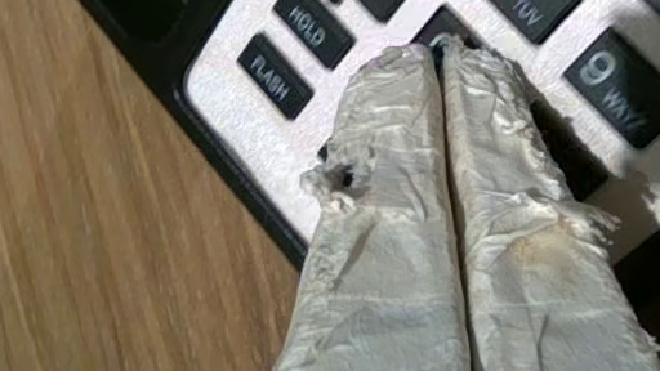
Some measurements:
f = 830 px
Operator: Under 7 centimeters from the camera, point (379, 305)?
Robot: No
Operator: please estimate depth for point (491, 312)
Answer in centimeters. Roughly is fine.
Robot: 8 centimeters
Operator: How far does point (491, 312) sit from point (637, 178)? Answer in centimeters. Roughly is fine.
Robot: 4 centimeters
